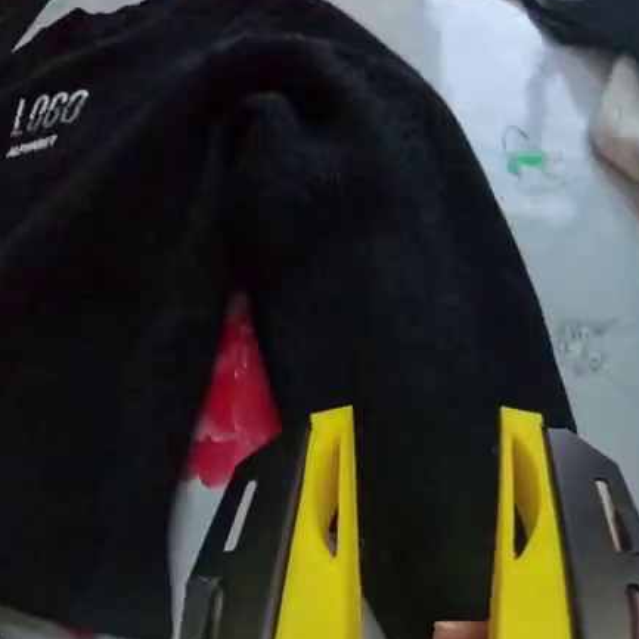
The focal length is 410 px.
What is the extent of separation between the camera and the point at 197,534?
0.224 meters

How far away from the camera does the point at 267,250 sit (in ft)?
0.801

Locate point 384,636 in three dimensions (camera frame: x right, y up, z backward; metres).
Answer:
(0.031, -0.179, -0.187)

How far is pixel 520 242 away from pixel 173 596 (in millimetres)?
314

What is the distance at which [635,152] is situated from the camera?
0.247 meters

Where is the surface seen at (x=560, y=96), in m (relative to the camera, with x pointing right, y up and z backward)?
(0.189, 0.203, -0.296)

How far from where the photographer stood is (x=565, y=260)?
244 mm

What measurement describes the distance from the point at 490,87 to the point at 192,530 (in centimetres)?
39.2

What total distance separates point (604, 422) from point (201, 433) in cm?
25.0

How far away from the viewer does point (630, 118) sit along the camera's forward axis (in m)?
0.257

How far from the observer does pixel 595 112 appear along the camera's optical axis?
27.8 centimetres

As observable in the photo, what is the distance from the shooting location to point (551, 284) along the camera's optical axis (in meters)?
0.240

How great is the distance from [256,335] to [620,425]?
23.5cm

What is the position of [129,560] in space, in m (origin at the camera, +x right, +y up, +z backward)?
(-0.122, -0.134, -0.210)

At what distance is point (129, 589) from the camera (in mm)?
204

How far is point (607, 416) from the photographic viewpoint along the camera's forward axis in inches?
8.20
